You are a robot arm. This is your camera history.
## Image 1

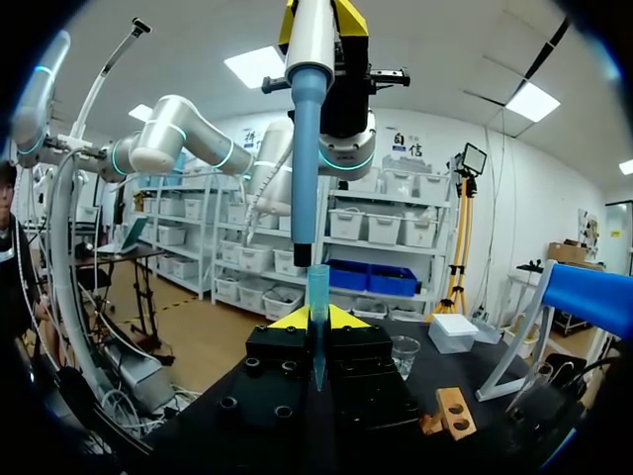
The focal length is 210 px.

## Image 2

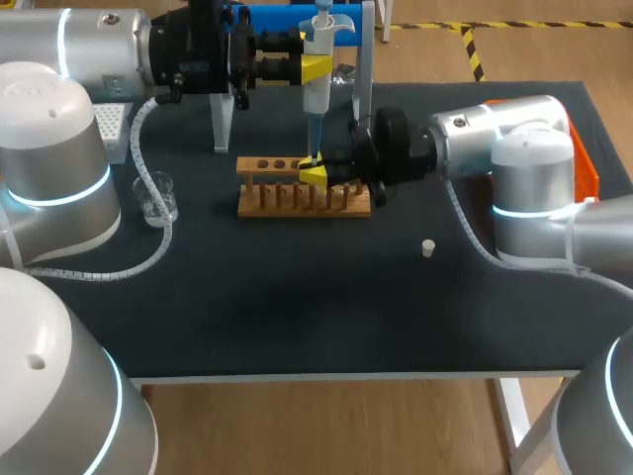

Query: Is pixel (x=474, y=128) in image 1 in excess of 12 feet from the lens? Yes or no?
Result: no
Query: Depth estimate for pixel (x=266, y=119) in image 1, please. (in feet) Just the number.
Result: 8.5
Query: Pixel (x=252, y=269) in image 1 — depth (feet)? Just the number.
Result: 6.2
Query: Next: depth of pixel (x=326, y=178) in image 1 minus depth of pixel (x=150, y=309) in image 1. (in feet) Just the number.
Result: 2.6
